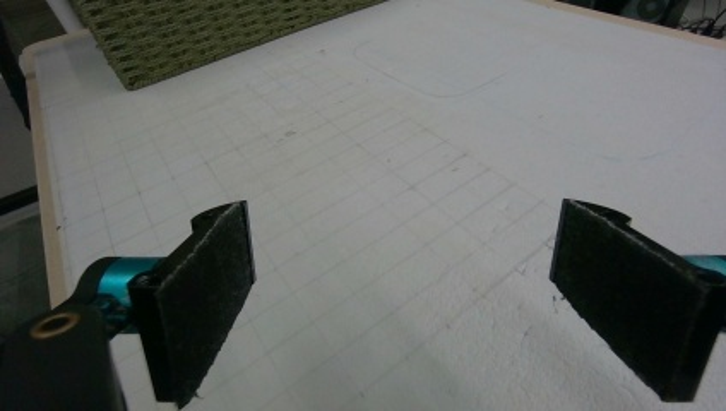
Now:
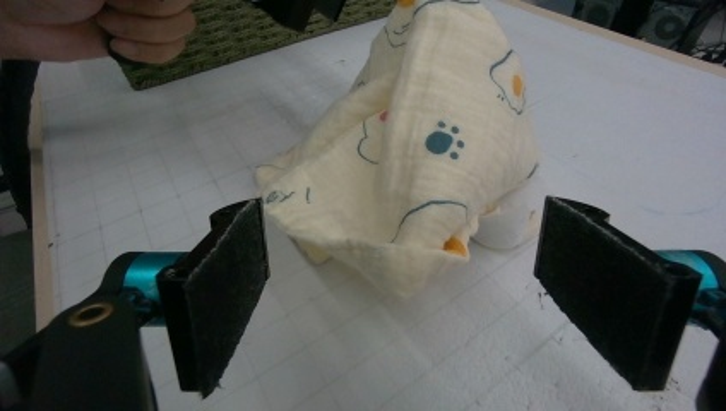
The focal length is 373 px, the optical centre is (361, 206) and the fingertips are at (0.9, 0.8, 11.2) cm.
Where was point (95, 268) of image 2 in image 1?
[99, 245]
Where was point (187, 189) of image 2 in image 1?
[181, 171]
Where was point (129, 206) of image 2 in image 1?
[128, 190]
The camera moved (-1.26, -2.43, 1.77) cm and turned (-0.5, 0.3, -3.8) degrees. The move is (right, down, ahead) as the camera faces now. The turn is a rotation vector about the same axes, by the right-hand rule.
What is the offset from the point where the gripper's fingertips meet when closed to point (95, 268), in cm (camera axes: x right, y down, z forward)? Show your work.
Same point in image 1: (99, 245)
Lens distortion: small
Without the rotation = (99, 245) rotated by (0.5, -0.3, 3.8) degrees = (94, 224)
Parallax in y = 224 - 268 = -44 px
Pixels from centre = 224 - 206 = 18 px
Depth = (focal length * move down - pixels from centre * move ahead) / parallax = (373 * (-2.43) - 18 * 1.77) / (-44) = (-906.39 - 31.86) / (-44) = -938.25 / (-44) = 21.3 cm
Right of the camera: about -15.4 cm
Down from the camera: about 3.6 cm
Offset = (right, down, depth) - fingertips = (-15.4, 3.6, 21.3) - (0.9, 0.8, 11.2) = (-16.3, 2.8, 10.1) cm
Would the fingertips close on that exact spot? no
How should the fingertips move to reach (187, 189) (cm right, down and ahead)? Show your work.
Same point in image 1: (181, 171)
Lens distortion: small
Without the rotation = (181, 171) rotated by (0.5, -0.3, 3.8) degrees = (181, 156)
Parallax in y = 156 - 189 = -33 px
Pixels from centre = 156 - 206 = -50 px
Depth = (focal length * move down - pixels from centre * move ahead) / parallax = (373 * (-2.43) - (-50) * 1.77) / (-33) = (-906.39 - (-88.5)) / (-33) = -817.89 / (-33) = 24.8 cm
Right of the camera = (x - centre x) * depth / focal length = (187 - 361) * 24.8 / 373 = -11.6 cm
Down from the camera = (y - centre y) * depth / focal length = (189 - 206) * 24.8 / 373 = -1.1 cm
Offset = (right, down, depth) - fingertips = (-11.6, -1.1, 24.8) - (0.9, 0.8, 11.2) = (-12.5, -1.9, 13.6) cm
Would the fingertips close on that exact spot? no
